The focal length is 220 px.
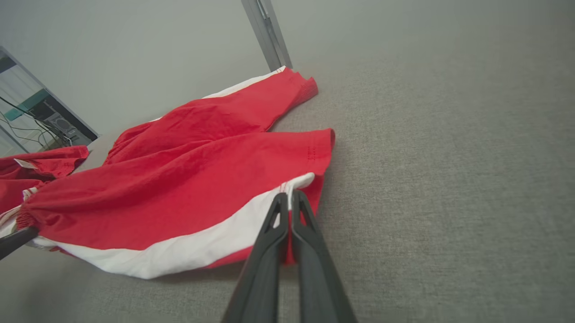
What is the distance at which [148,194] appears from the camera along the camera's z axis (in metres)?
0.219

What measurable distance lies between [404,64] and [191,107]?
28.0 centimetres

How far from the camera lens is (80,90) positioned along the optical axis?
89.0 centimetres

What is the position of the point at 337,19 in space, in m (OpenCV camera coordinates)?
(0.132, -0.419, 0.567)

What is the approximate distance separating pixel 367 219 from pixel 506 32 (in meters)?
0.340

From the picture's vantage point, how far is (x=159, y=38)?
26.68 inches

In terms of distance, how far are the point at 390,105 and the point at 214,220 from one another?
204 mm

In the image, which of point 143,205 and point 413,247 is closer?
point 413,247

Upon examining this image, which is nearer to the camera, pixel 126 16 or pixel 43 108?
pixel 126 16

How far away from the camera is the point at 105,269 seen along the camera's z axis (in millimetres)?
181

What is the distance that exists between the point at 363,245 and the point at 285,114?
18.9 cm

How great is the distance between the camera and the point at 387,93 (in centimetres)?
24.3

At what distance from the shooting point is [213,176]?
21.4cm

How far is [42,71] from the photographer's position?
2.765 feet

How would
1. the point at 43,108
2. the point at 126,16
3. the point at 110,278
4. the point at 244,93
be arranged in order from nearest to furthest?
the point at 110,278 < the point at 244,93 < the point at 126,16 < the point at 43,108

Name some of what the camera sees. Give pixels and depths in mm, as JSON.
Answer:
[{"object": "shorts", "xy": [193, 170], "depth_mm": 225}]

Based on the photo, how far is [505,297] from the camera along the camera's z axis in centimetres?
10.8

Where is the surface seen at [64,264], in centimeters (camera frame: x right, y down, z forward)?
(-26.7, 10.1, 25.6)
